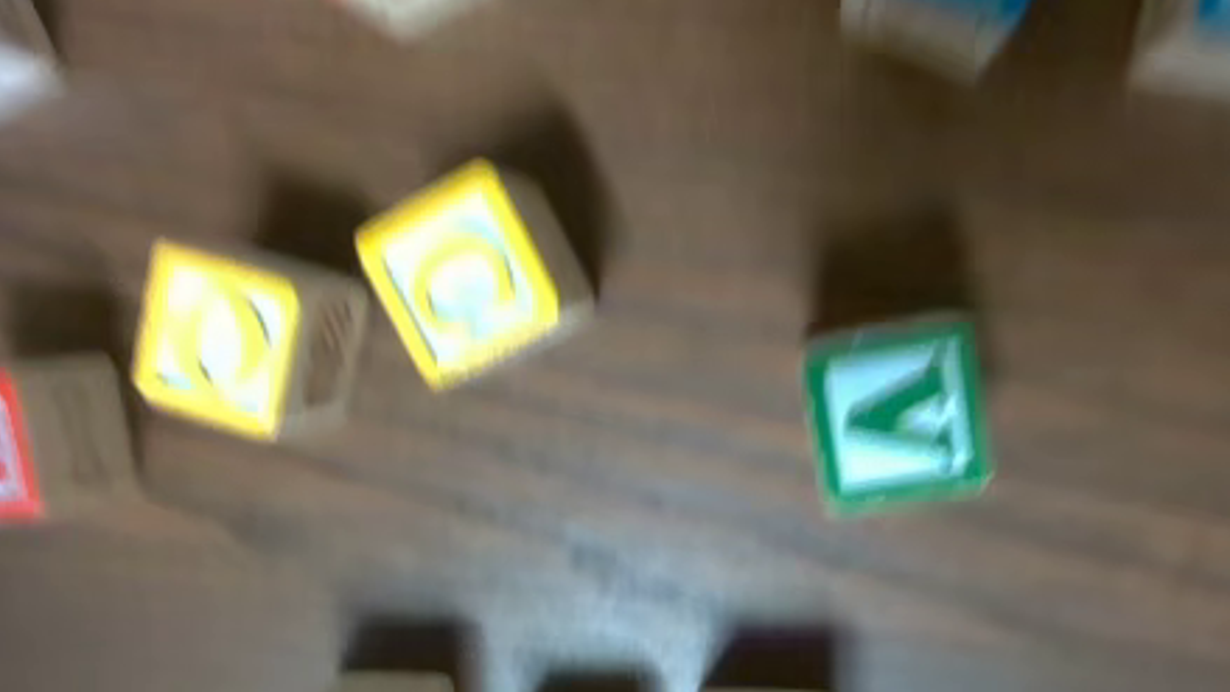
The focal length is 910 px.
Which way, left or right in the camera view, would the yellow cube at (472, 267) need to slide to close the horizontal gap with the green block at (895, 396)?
Right
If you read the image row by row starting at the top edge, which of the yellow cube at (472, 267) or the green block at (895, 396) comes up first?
The yellow cube
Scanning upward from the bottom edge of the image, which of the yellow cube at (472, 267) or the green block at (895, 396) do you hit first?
The green block
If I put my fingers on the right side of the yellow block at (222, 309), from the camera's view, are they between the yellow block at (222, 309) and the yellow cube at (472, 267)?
Yes
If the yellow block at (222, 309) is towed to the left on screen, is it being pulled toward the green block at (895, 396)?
No
